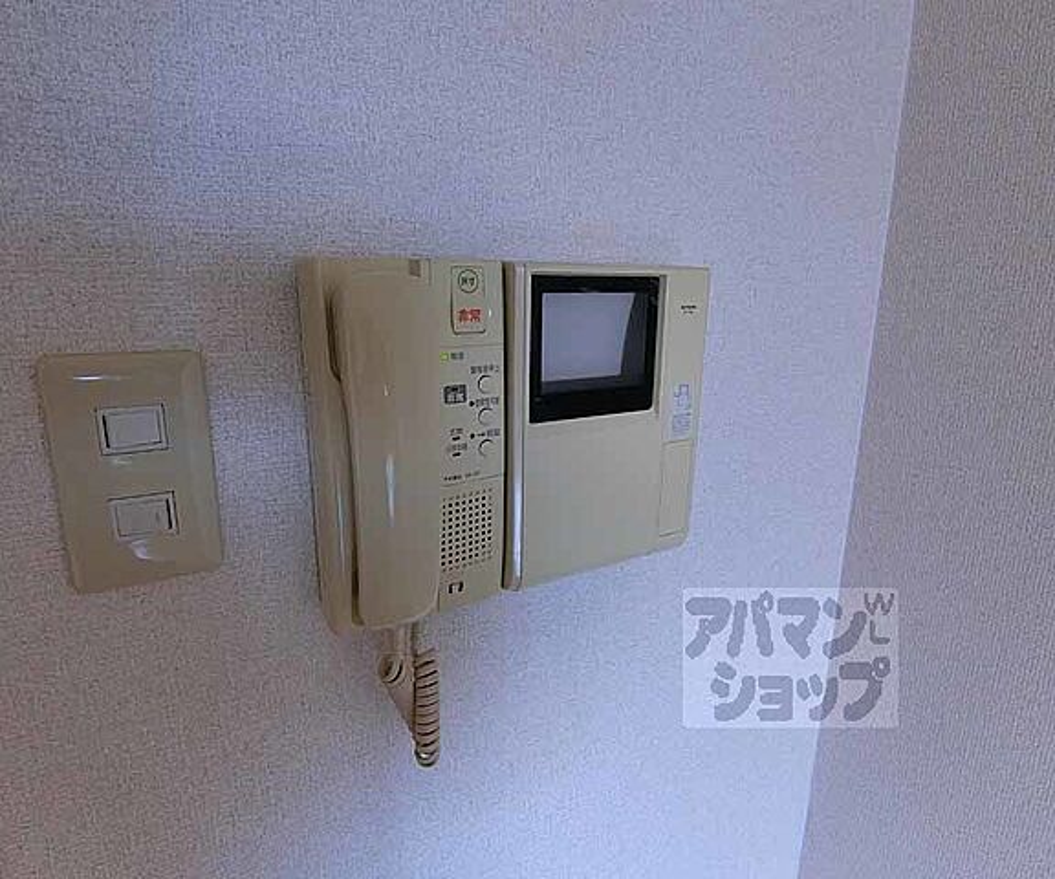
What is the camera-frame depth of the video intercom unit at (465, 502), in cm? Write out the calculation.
Opposite edges: (430, 259), (430, 767)
True span across the line of sight ≈ 33.2 cm
Apparent span = 767 - 259 = 508 px
Focal length ≈ 600 px
Distance from the camera = focal length * true span / apparent span = 600 * 33.2 / 508 = 39.2 cm
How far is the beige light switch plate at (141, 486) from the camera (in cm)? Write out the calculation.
Opposite edges: (117, 353), (144, 584)
True span across the line of sight ≈ 11.8 cm
Apparent span = sqrt((144 - 117)^2 + (584 - 353)^2) = 233 px
Distance from the camera = focal length * true span / apparent span = 600 * 11.8 / 233 = 30.4 cm
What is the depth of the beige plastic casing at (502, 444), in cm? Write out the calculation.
Opposite edges: (308, 444), (696, 444)
True span across the line of sight ≈ 24.5 cm
Apparent span = 696 - 308 = 388 px
Distance from the camera = focal length * true span / apparent span = 600 * 24.5 / 388 = 37.9 cm
